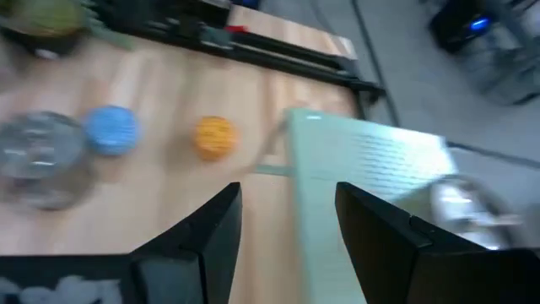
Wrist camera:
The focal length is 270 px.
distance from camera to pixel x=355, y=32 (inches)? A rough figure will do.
about 99 in
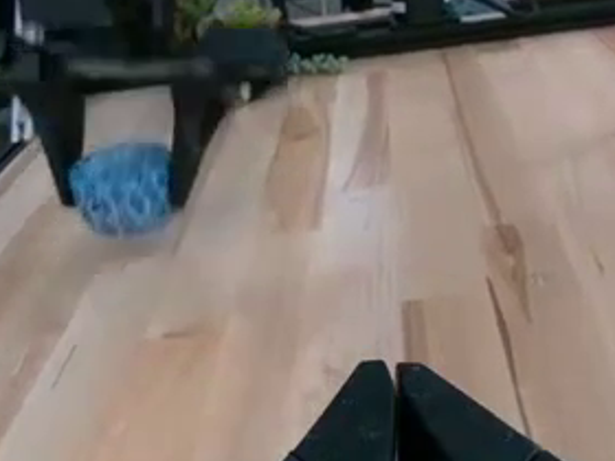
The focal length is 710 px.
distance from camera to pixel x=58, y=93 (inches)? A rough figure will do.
about 16 in
